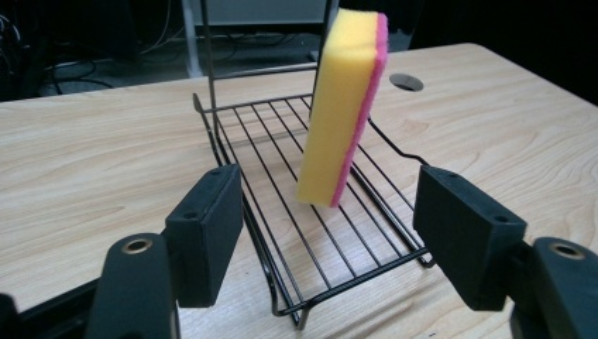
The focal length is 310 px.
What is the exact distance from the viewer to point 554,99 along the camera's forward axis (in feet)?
1.474

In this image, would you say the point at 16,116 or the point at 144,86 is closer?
the point at 16,116

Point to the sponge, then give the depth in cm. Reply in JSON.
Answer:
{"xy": [342, 106], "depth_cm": 15.6}

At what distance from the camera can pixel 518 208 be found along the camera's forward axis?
0.925ft

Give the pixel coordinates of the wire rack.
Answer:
[332, 271]

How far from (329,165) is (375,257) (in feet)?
0.294

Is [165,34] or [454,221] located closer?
[454,221]

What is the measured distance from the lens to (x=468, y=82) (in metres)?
0.452

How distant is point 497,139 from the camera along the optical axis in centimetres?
35.7

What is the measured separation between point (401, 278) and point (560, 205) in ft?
0.646

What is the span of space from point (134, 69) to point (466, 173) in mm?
1686

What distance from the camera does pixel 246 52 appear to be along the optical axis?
71.51 inches

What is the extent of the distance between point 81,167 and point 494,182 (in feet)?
1.253

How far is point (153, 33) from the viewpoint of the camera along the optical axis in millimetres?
1586

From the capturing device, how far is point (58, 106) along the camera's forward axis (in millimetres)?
308

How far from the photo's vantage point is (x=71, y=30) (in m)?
1.382

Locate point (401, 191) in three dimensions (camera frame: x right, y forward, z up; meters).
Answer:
(0.094, 0.281, -0.020)

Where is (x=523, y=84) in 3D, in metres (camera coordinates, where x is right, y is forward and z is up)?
(0.350, 0.472, 0.133)

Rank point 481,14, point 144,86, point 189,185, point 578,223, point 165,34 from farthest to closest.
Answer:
1. point 165,34
2. point 481,14
3. point 144,86
4. point 578,223
5. point 189,185
